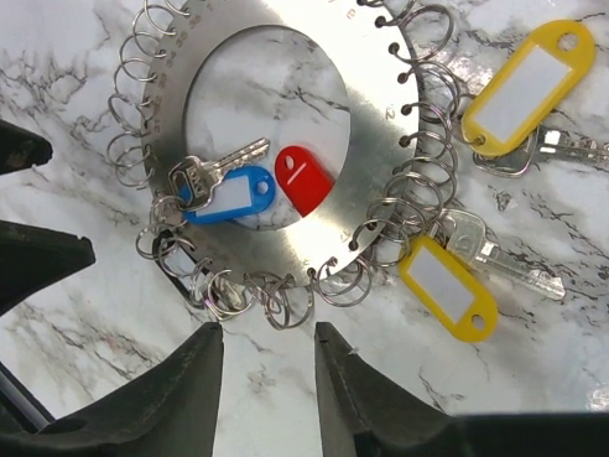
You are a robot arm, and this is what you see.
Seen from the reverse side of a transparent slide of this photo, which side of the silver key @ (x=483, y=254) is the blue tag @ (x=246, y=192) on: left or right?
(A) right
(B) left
A
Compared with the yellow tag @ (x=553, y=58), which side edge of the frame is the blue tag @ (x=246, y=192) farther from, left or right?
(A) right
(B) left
A
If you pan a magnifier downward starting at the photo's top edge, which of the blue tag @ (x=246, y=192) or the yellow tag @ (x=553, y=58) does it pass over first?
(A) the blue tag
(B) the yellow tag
B
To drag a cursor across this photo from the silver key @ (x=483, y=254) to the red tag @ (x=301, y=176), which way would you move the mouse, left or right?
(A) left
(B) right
A
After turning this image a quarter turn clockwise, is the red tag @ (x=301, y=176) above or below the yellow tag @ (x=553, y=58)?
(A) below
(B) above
B
